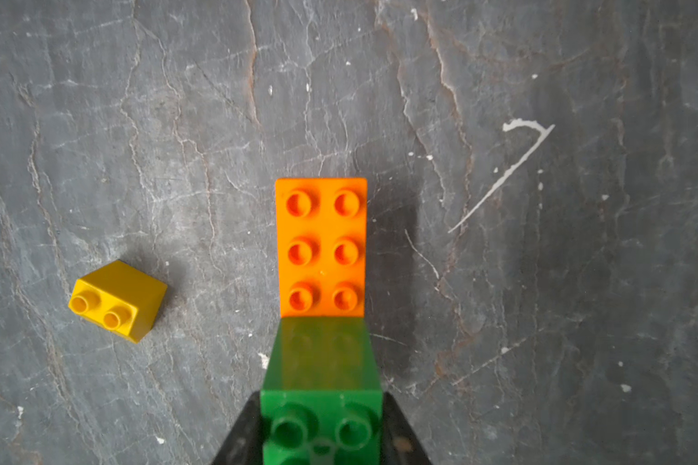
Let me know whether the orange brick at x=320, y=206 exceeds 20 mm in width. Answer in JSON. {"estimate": true}
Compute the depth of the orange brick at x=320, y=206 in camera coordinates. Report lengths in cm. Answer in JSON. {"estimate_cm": 10.7}
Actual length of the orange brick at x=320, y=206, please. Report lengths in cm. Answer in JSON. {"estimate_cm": 4.6}
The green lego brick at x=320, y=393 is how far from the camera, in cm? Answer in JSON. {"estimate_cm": 7.8}
